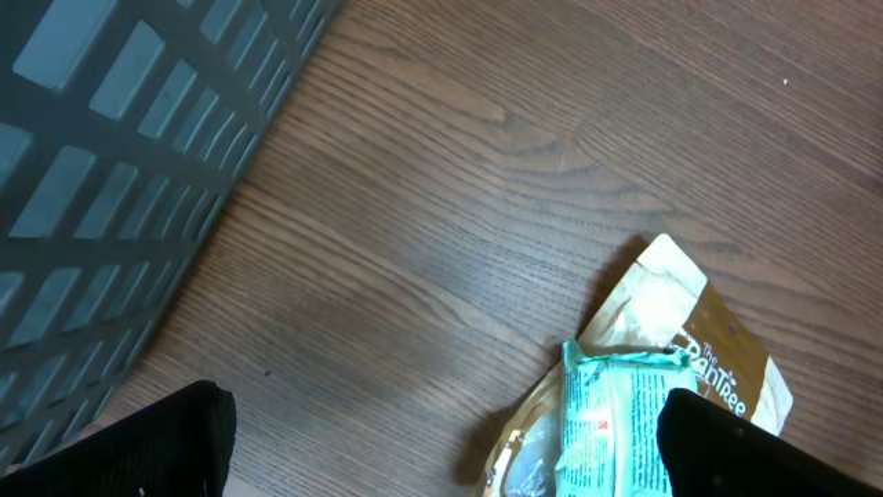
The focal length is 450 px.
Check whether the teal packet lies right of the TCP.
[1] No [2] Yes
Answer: 2
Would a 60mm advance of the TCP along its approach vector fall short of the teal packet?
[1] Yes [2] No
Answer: 1
